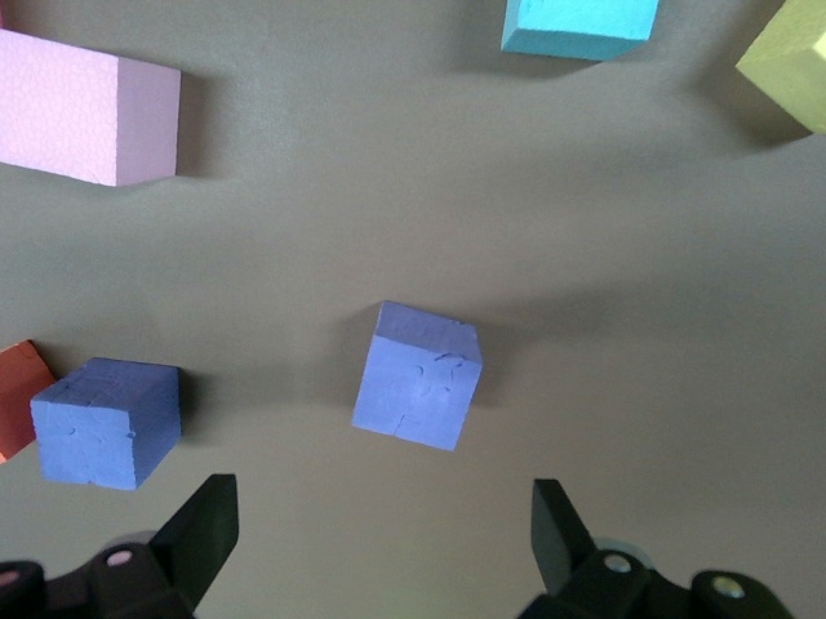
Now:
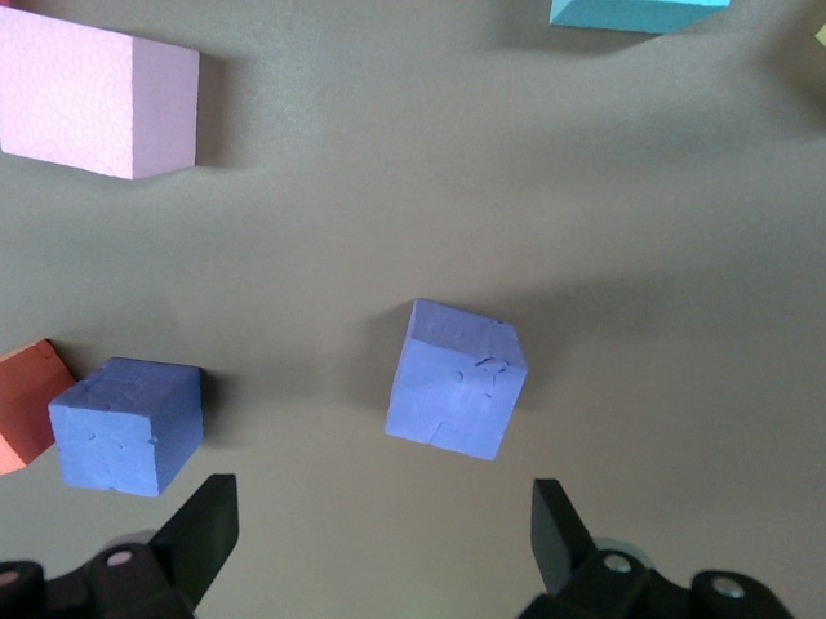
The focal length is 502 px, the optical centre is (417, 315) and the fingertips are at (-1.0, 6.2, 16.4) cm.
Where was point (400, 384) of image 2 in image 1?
[366, 379]
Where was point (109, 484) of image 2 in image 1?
[87, 478]
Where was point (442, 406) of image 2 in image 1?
[405, 399]
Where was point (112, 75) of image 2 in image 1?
[99, 91]
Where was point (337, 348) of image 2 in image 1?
[309, 348]
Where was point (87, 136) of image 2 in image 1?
[73, 146]
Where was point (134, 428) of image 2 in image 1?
[114, 423]
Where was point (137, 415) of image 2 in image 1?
[116, 410]
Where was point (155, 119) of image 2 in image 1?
[138, 132]
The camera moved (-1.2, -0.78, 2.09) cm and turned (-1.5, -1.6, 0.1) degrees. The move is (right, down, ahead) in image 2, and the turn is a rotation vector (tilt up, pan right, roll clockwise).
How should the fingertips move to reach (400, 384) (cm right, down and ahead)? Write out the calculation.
In image 1: (366, 379)
Lens distortion: small
Without the rotation = (366, 379) rotated by (1.5, 1.6, -0.1) degrees = (380, 366)
Disparity in x = 380 - 400 = -20 px
Pixels from centre = 380 - 417 = -37 px
Depth = (focal length × move right - pixels from centre × move ahead) / disparity = (502 × (-1.2) - (-37) × 2.09) / (-20) = (-602.4 - (-77.33)) / (-20) = -525.07 / (-20) = 26.3 cm
Right of the camera = (x - centre x) × depth / focal length = (400 - 417) × 26.3 / 502 = -0.9 cm
Down from the camera = (y - centre y) × depth / focal length = (384 - 315) × 26.3 / 502 = 3.6 cm
From the fingertips = (right, down, depth) - fingertips = (-0.9, 3.6, 26.3) - (-1.0, 6.2, 16.4) = (0.1, -2.6, 9.9) cm
Would closing now pinch that exact spot? no
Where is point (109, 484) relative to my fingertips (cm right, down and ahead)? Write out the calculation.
In image 1: (87, 478)
Lens distortion: small
Without the rotation = (87, 478) rotated by (1.5, 1.6, -0.1) degrees = (110, 461)
Disparity in y = 461 - 484 = -23 px
Pixels from centre = 461 - 315 = 146 px
Depth = (focal length × move down - pixels from centre × move ahead) / disparity = (502 × (-0.78) - 146 × 2.09) / (-23) = (-391.56 - 305.14) / (-23) = -696.7 / (-23) = 30.3 cm
Right of the camera ≈ -18.8 cm
Down from the camera ≈ 10.4 cm
From the fingertips = (right, down, depth) - fingertips = (-18.8, 10.4, 30.3) - (-1.0, 6.2, 16.4) = (-17.8, 4.2, 13.9) cm
Would closing now pinch that exact spot? no
